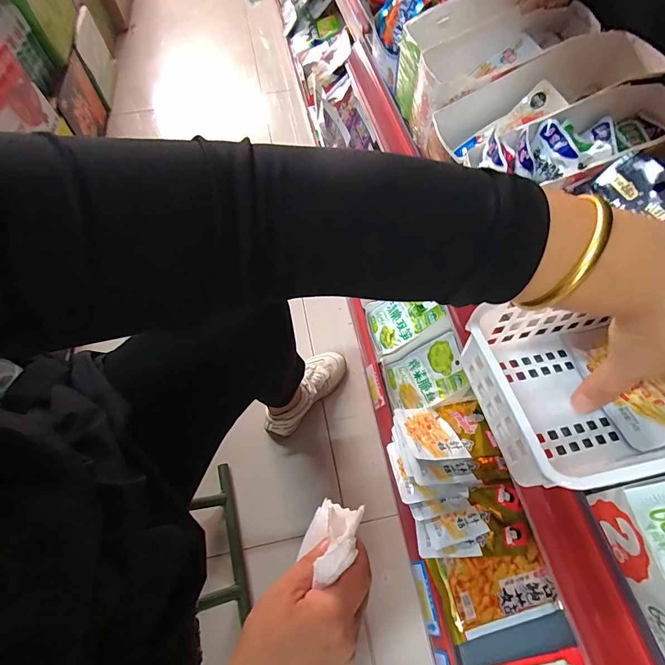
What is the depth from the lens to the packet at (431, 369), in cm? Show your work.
Edge pixels: (387, 391), (460, 354)
True span across the line of sight ≈ 14.2 cm
Span in the image = √((460 − 387)² + (391 − 354)²) = 82 px
Focal length ≈ 380 px
Depth = focal length × true span / span in the image = 380 × 14.2 / 82 = 65.8 cm
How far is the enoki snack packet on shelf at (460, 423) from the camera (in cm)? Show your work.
Edge pixels: (406, 417), (500, 454)
True span across the line of sight ≈ 15.5 cm
Span in the image = √((500 − 406)² + (454 − 417)²) = 101 px
Depth = focal length × true span / span in the image = 380 × 15.5 / 101 = 58.3 cm
